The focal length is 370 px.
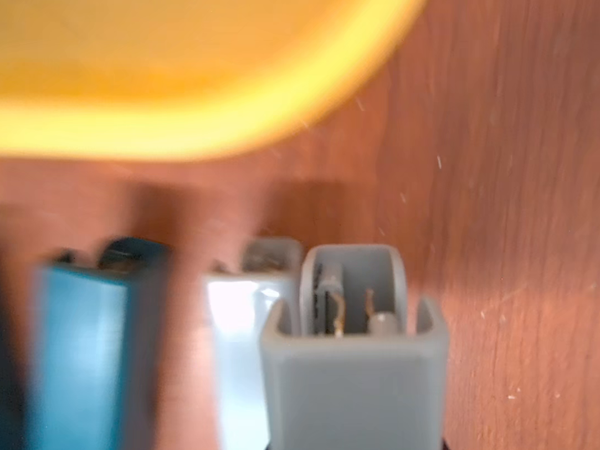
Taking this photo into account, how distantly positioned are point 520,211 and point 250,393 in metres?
0.116

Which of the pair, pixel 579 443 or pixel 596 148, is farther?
pixel 579 443

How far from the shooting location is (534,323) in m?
0.141

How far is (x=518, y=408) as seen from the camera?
148 millimetres

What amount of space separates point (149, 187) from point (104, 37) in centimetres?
4.9

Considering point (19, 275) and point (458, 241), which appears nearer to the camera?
point (458, 241)

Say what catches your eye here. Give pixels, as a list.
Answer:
- outer grey bar [354,417]

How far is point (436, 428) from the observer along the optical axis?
0.058 m

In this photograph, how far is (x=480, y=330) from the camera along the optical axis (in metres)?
0.144

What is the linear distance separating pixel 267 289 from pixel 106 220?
0.077m

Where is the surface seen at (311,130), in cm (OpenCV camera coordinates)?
(0.5, -3.2, 13.9)

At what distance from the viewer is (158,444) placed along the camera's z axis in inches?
6.72

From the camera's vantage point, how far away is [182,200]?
0.493 feet

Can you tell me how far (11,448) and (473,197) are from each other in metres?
0.194

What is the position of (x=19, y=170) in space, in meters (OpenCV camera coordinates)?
(-0.100, -0.018, 0.156)

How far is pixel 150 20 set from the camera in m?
0.139

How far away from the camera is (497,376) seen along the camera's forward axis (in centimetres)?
14.7
